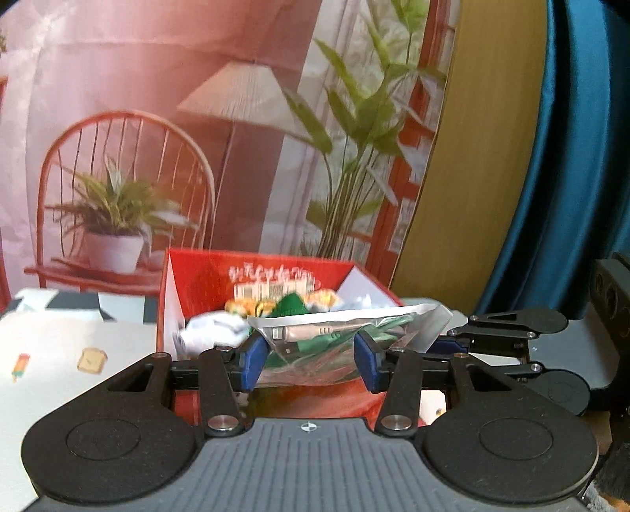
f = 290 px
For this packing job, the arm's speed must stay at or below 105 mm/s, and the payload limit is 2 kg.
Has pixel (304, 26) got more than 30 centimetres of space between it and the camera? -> yes
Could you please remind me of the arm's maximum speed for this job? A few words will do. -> At most 105 mm/s
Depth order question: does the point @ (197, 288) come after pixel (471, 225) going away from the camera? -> no
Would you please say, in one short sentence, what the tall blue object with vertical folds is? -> It is a blue curtain.
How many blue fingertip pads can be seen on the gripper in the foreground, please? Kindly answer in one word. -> Two
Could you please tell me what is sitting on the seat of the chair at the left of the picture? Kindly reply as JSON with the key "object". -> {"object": "potted plant"}
